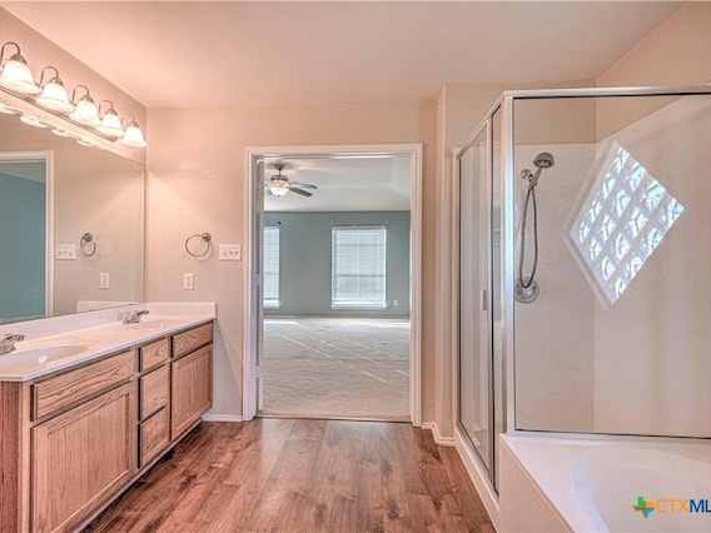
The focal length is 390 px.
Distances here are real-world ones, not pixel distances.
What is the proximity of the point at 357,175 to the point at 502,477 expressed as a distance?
14.7 ft

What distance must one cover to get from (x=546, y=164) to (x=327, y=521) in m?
2.32

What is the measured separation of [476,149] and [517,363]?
1.25m

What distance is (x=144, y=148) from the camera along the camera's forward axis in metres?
2.95

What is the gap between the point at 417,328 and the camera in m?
2.87

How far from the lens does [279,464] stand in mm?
2303

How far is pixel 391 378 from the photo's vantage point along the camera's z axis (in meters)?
4.11

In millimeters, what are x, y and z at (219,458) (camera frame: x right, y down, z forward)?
(-843, 1190, 2364)

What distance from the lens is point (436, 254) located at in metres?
2.83

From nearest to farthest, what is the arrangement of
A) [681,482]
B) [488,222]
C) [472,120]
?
[681,482], [488,222], [472,120]

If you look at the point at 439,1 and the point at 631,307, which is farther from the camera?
the point at 631,307

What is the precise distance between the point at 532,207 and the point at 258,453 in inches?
88.9

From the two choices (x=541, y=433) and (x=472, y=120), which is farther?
(x=472, y=120)

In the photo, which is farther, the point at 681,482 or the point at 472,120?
the point at 472,120

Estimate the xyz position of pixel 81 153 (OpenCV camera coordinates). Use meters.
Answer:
(-1.67, -0.69, 2.30)

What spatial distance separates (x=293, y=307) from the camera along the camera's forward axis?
8.44m

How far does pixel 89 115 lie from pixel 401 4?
1.88 m

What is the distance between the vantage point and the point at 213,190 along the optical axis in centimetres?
294

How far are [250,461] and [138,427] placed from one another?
698 mm

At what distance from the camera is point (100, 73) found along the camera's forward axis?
7.88ft

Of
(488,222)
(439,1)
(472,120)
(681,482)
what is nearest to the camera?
(681,482)

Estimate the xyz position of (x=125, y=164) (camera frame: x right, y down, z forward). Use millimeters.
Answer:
(-1657, -735, 2722)

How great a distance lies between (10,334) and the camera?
1740mm
